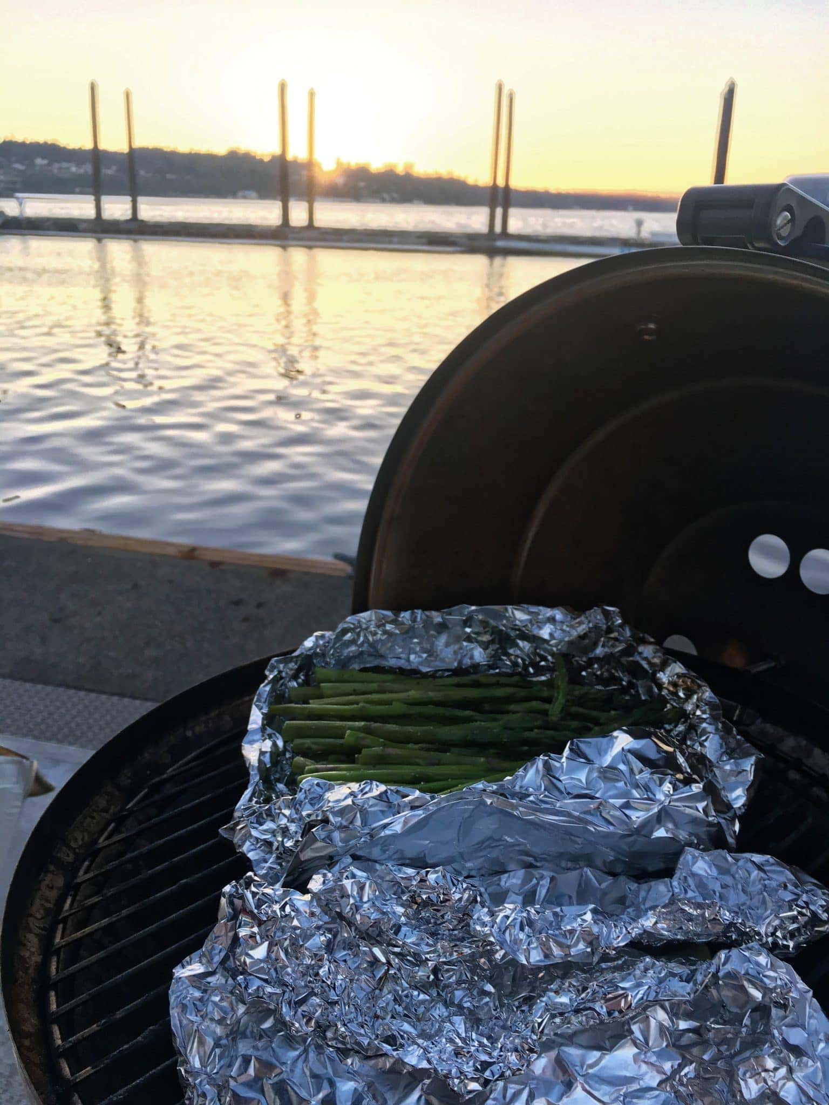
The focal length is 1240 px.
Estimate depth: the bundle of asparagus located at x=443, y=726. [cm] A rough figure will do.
67 centimetres
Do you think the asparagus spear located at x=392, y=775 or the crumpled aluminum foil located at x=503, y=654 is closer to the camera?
the asparagus spear
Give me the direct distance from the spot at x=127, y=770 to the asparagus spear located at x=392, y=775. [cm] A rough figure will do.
15 centimetres
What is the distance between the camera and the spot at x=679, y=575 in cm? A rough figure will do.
79 centimetres
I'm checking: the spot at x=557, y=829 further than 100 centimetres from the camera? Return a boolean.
false
